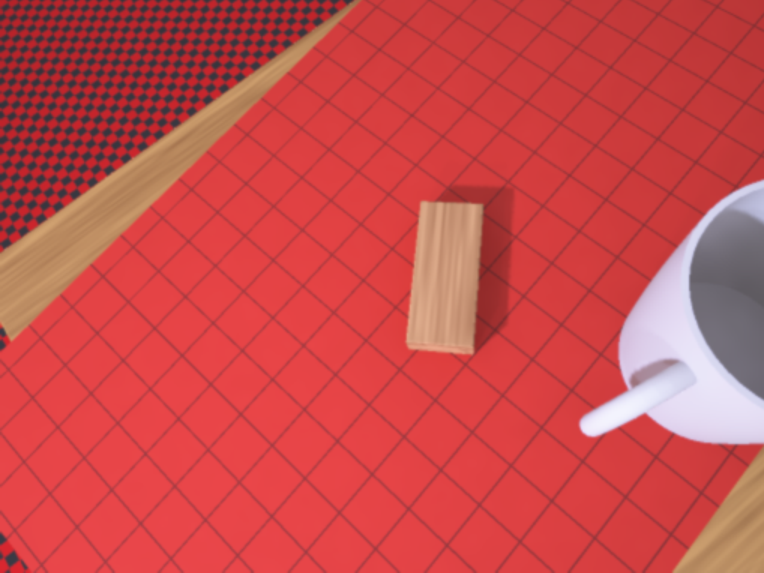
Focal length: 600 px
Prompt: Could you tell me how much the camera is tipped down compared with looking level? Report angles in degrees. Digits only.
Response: 70

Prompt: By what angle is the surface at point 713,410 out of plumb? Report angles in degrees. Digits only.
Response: 2

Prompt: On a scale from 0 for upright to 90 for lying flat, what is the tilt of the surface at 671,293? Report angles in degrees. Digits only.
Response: 1

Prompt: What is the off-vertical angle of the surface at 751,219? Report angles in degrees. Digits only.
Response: 2

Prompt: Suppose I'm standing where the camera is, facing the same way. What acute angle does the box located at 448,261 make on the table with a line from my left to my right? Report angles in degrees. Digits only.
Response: 83

